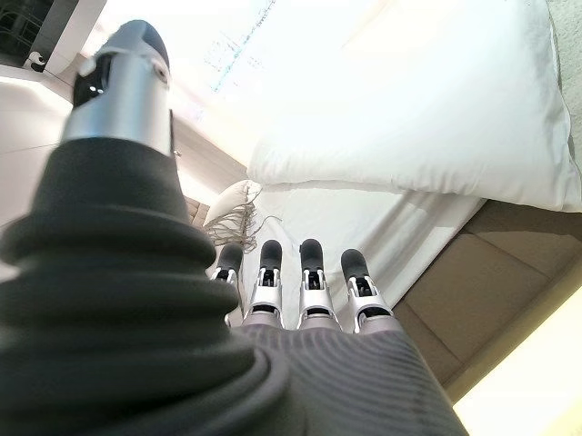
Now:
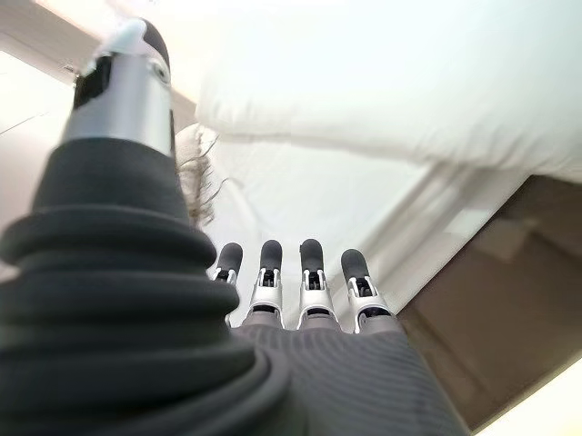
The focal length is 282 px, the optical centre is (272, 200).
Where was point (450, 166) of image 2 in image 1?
[418, 193]
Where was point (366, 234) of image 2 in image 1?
[362, 240]
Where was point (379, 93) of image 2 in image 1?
[369, 149]
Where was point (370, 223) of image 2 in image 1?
[365, 233]
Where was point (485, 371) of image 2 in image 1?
[452, 342]
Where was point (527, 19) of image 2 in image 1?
[448, 105]
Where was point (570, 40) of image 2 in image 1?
[471, 115]
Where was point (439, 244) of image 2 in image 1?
[419, 252]
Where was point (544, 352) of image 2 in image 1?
[492, 324]
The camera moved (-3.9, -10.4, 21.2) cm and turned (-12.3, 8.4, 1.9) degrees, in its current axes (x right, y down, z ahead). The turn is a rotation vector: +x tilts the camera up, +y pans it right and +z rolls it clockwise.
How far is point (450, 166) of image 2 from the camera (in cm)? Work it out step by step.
Match in image 1: (418, 193)
Lens distortion: small
With the camera's turn undone = (418, 193) rotated by (12.3, -8.4, -1.9) degrees = (371, 129)
Parallax in x = 371 - 450 = -79 px
Pixels from centre = 371 - 272 = 99 px
Depth = (focal length · move right - pixels from centre · move ahead) / parallax = (282 · (-3.9) - 99 · 21.2) / (-79) = (-1099.8 - 2098.8) / (-79) = -3198.6 / (-79) = 40.5 cm
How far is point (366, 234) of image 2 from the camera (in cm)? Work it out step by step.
Match in image 1: (362, 240)
Lens distortion: small
With the camera's turn undone = (362, 240) rotated by (12.3, -8.4, -1.9) degrees = (318, 177)
Parallax in y = 177 - 234 = -57 px
Pixels from centre = 177 - 200 = -23 px
Depth = (focal length · move down - pixels from centre · move ahead) / parallax = (282 · (-10.4) - (-23) · 21.2) / (-57) = (-2932.8 - (-487.6)) / (-57) = -2445.2 / (-57) = 42.9 cm
